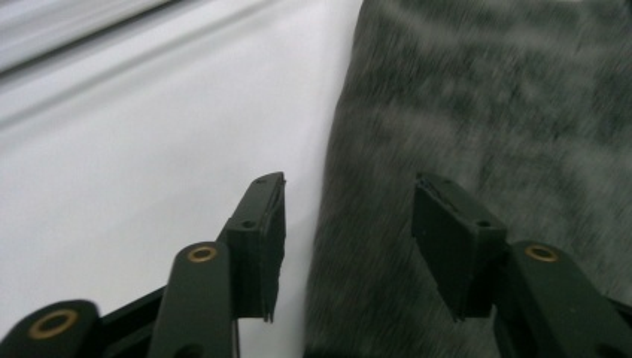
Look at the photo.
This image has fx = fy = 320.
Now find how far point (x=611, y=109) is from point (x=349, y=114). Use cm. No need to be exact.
About 14 cm.
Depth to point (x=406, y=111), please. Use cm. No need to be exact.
About 16 cm.
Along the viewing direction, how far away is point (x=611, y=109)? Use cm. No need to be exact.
About 16 cm.
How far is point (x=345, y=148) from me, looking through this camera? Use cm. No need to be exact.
About 15 cm.
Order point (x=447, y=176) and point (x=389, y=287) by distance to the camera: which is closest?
Point (x=389, y=287).
